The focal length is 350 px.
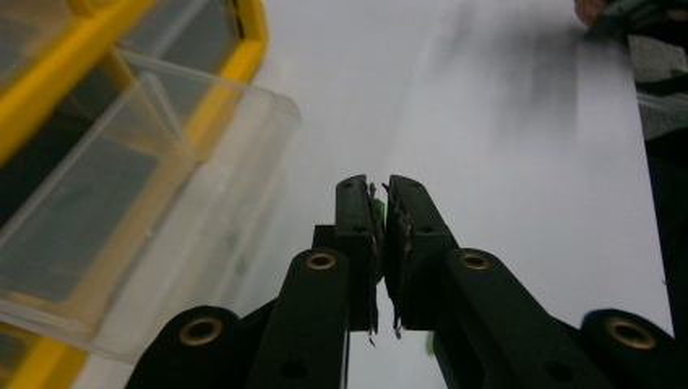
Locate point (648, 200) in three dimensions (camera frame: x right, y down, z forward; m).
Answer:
(0.226, 0.004, 0.260)

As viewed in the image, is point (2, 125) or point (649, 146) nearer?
point (2, 125)

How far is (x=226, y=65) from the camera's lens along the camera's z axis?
0.28 metres

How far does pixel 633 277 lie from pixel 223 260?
25.8cm

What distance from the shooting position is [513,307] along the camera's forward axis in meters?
0.06

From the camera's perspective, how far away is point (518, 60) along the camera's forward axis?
1.078 feet

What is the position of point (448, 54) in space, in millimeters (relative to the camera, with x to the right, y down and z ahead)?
(98, -132, 330)

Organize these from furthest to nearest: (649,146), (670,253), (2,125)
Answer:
(649,146), (670,253), (2,125)

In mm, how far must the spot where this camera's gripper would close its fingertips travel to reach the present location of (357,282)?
36

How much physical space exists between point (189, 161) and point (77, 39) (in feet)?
0.32

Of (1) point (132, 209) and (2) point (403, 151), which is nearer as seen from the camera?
(1) point (132, 209)

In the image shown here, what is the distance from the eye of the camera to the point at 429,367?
19.9 centimetres

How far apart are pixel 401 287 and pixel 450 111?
0.24 meters

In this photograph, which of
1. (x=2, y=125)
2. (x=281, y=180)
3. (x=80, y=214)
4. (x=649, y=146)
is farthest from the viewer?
(x=649, y=146)

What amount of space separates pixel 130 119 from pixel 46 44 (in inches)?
1.57

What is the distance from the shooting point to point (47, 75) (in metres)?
0.14

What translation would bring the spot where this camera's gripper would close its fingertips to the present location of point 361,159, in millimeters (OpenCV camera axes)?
(3, -34, 154)

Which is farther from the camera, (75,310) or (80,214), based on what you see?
(75,310)

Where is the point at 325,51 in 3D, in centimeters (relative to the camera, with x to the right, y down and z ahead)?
(-1.7, -13.4, 32.6)

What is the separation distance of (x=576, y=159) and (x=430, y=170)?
0.12 meters

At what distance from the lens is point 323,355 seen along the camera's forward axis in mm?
51

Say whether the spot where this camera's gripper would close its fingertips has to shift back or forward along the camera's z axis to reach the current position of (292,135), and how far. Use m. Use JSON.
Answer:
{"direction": "forward", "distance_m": 0.043}

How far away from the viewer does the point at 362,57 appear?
0.32m

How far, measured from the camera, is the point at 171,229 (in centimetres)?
23.3

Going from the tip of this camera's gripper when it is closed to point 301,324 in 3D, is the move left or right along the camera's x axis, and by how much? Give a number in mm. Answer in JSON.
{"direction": "left", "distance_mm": 16}

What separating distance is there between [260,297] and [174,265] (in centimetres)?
5.9

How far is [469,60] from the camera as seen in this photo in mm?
327
